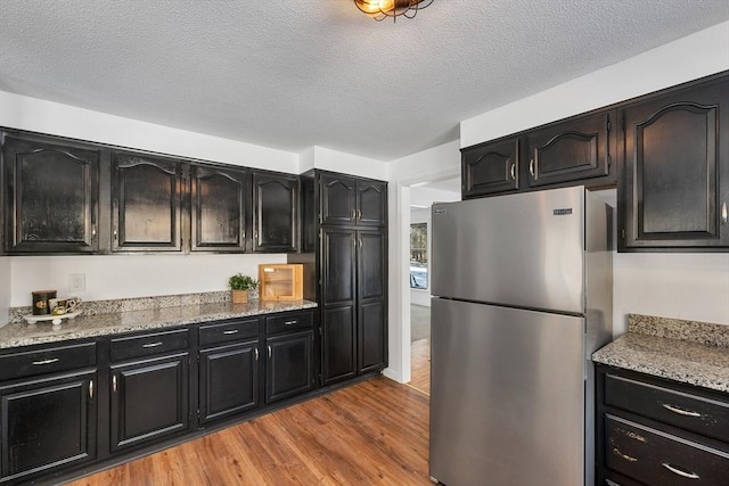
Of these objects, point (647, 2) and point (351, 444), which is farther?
point (351, 444)

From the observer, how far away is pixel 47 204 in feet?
7.38

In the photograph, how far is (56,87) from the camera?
6.87ft

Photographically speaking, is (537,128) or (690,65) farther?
(537,128)

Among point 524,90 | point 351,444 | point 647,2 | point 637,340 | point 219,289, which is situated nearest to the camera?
point 647,2

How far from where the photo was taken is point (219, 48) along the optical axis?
168 cm

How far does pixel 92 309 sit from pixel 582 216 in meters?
3.36

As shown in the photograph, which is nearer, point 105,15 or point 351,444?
point 105,15

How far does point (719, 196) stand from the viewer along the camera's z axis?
1.49 metres

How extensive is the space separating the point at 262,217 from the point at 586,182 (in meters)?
2.60

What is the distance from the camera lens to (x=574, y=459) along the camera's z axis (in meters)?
1.49

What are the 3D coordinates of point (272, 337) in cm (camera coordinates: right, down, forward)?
(-81, 83, 295)

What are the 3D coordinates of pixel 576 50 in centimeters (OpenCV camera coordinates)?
(109, -99, 171)

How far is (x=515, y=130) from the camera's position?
2.26 meters

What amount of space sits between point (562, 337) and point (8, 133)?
3.44 meters

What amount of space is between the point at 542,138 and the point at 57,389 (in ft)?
11.0

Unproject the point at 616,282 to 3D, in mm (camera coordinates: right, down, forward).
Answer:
(1499, 237, 1983)

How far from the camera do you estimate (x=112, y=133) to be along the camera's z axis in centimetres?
254

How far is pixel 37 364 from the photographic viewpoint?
198cm

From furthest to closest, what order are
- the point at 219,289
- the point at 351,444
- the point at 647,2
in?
the point at 219,289 → the point at 351,444 → the point at 647,2

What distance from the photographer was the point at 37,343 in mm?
1971

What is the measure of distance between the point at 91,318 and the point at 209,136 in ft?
5.67

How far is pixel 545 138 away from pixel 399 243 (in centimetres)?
192
